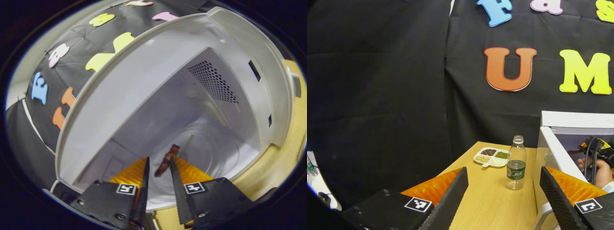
- nearer of the fine straight grain at pixel (492,214) and the boxy white microwave oven at pixel (587,122): The fine straight grain
- measured depth of the spot at (541,65): 715 millimetres
- viewer distance to the green label at pixel (516,163): 391 millimetres
